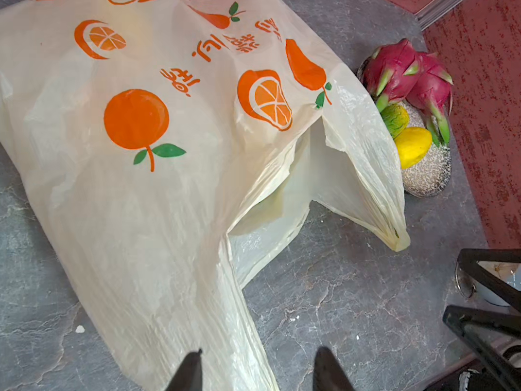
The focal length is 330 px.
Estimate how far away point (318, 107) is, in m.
0.286
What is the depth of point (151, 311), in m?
0.183
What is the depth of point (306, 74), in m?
0.295
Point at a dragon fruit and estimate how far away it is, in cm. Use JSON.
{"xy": [393, 67], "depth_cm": 53.4}
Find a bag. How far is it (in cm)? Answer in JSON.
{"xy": [176, 112], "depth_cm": 22.9}
